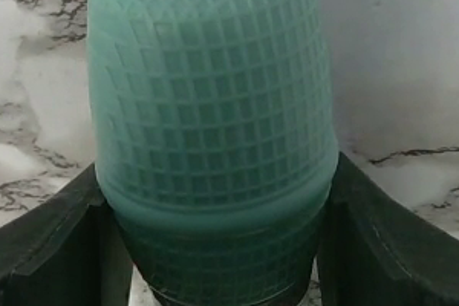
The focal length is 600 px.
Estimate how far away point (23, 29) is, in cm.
16.5
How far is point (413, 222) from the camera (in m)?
0.095
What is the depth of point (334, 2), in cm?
13.7
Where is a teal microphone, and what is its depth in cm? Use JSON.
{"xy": [208, 60], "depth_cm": 9.1}
